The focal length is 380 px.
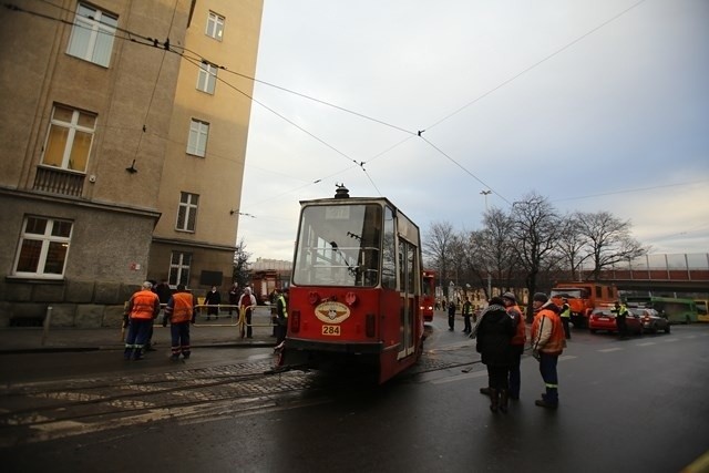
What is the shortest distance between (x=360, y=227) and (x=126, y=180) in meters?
12.3

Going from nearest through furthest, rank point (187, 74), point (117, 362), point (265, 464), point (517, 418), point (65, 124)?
point (265, 464) < point (517, 418) < point (117, 362) < point (65, 124) < point (187, 74)

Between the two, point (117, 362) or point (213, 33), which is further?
point (213, 33)

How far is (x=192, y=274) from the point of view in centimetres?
2298

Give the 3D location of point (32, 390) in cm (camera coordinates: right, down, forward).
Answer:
(-510, 244, 602)

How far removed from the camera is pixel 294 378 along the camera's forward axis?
25.8ft

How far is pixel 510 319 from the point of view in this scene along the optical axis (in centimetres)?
634

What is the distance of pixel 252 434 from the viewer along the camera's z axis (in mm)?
4633

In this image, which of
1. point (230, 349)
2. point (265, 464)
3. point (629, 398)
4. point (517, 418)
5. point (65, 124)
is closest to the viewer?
point (265, 464)

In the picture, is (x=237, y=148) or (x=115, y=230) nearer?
(x=115, y=230)

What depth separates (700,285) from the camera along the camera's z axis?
5222 cm

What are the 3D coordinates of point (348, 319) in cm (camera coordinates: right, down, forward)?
(-10, 139, 637)

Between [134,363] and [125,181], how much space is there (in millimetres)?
8787

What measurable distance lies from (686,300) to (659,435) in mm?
49161

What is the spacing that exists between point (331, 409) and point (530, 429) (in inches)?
112

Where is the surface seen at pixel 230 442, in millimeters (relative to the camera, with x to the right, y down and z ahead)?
(-1419, 2367, 4359)

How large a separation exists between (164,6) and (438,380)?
17.9m

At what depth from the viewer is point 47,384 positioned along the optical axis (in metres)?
6.42

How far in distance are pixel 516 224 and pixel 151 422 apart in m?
34.9

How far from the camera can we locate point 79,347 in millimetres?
10125

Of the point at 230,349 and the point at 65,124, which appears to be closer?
the point at 230,349

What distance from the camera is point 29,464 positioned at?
3576 millimetres

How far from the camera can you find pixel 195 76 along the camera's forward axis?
24203 millimetres
